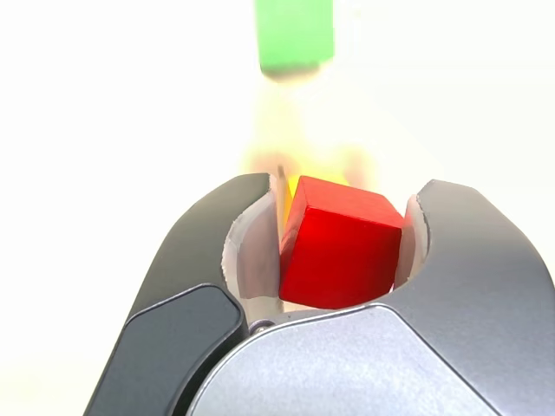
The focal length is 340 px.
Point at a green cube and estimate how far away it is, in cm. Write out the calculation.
Location: (295, 35)
Endpoints: (257, 39), (333, 37)
Apparent size = √((333 - 257)² + (39 - 37)²) = 76 px
Actual size ≈ 3.9 cm
Distance from the camera = focal length × actual size / apparent size = 340 × 3.9 / 76 = 17.4 cm
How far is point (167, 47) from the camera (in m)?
0.206
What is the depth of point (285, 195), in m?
0.244
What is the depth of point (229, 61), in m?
0.211
